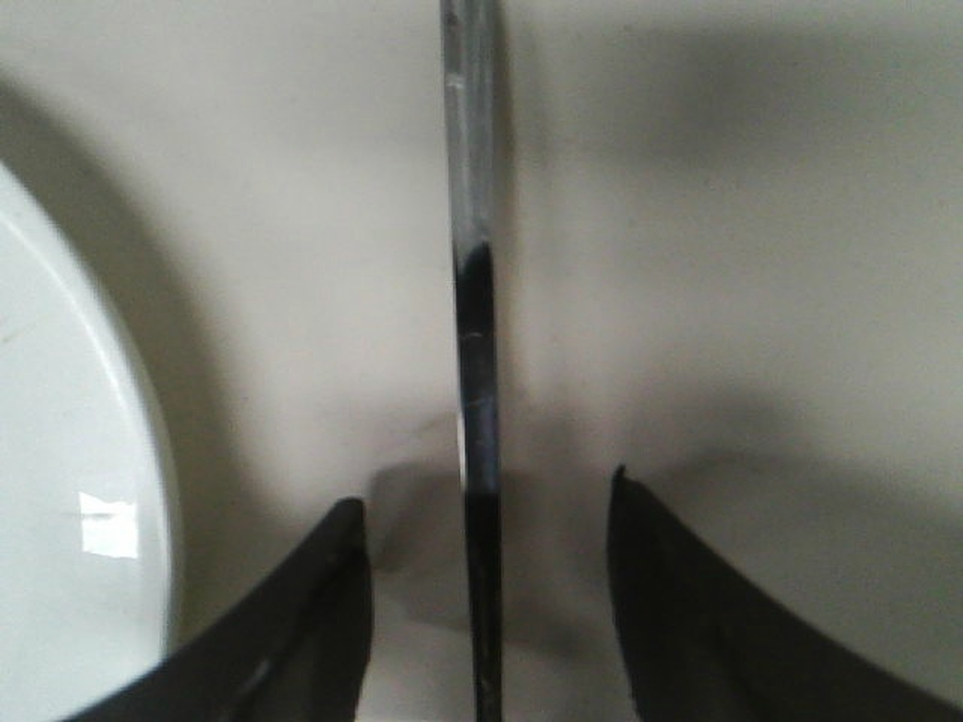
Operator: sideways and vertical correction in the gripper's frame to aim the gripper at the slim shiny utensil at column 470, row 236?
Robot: To line the gripper up with the slim shiny utensil at column 470, row 236 in its own frame, it should move 0.4 cm left and 4.4 cm up.
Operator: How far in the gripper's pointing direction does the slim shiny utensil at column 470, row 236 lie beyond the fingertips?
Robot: Along the gripper's pointing direction, the slim shiny utensil at column 470, row 236 lies ahead of the fingertips by 2.7 cm.
